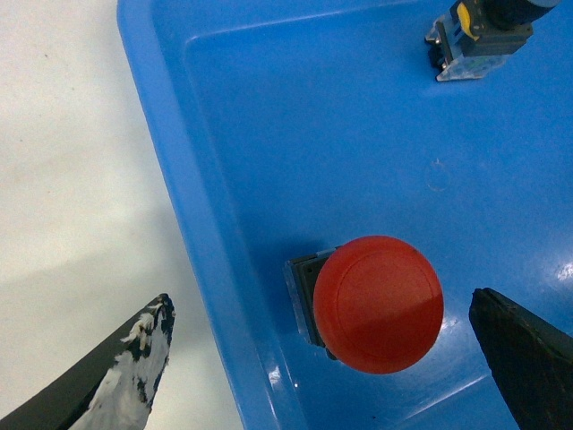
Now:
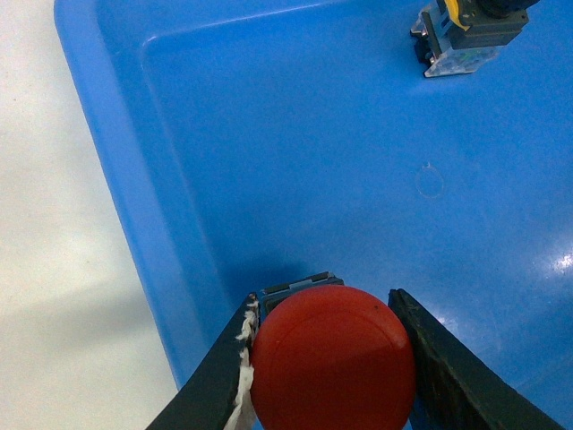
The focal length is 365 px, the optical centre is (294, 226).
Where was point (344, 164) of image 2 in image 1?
[361, 157]
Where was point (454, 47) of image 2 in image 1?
[464, 55]
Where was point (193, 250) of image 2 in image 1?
[226, 228]
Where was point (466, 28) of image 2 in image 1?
[476, 38]
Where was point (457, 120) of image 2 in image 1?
[465, 121]
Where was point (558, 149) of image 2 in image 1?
[557, 151]
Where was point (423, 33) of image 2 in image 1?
[437, 41]
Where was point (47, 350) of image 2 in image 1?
[96, 310]
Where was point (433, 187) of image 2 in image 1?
[441, 181]
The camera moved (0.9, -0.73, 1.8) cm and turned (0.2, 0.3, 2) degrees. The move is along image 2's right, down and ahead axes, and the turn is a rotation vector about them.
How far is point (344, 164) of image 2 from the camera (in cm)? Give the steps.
Match in image 1: (361, 157)
Lens distortion: small
Without the rotation = (361, 157) rotated by (-0.2, -0.3, -2) degrees = (357, 156)
Disparity in x = 357 − 344 = 13 px
Pixels from centre = 357 − 294 = 63 px
Depth = (focal length × move right − pixels from centre × move ahead) / disparity = (365 × 0.9 − 63 × 1.8) / 13 = (328.5 − 113.4) / 13 = 215.1 / 13 = 16.5 cm
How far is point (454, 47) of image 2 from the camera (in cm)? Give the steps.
Match in image 1: (464, 55)
Lens distortion: small
Without the rotation = (464, 55) rotated by (-0.2, -0.3, -2) degrees = (455, 51)
Disparity in y = 51 − 47 = 4 px, too small to triangulate
Estimated depth ≈ 16.4 cm
